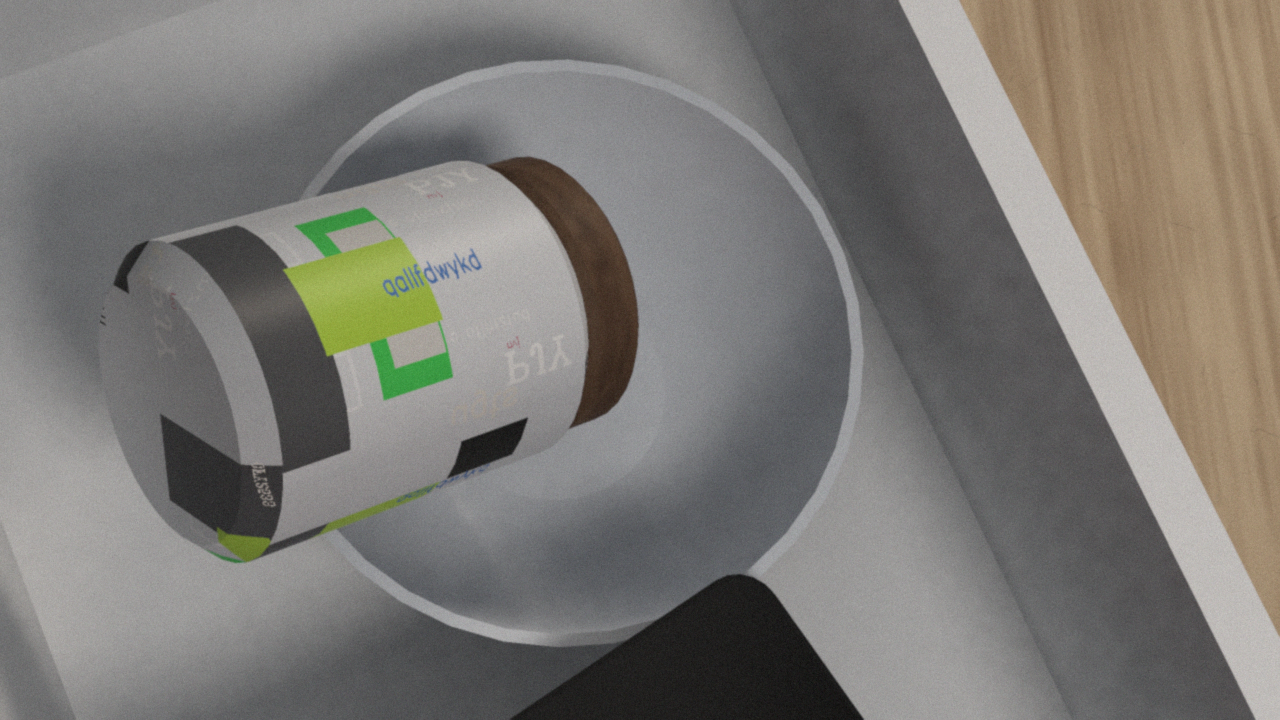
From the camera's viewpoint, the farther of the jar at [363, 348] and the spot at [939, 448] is the spot at [939, 448].
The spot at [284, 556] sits 54 cm from the camera.
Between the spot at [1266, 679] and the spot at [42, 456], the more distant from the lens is the spot at [42, 456].
